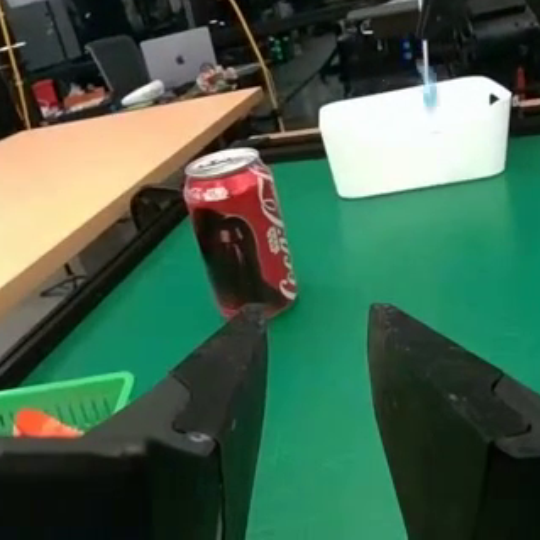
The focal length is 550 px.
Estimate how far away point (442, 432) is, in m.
0.072
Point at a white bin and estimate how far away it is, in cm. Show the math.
Location: (403, 148)
Edges: (327, 152), (508, 121)
Size in pixels = √((508 − 327)² + (152 − 121)²) = 184 px
True size ≈ 18.3 cm
Depth = focal length × true size ÷ size in pixels = 550 × 18.3 ÷ 184 = 54.7 cm
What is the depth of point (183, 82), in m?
2.587
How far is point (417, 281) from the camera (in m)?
0.425
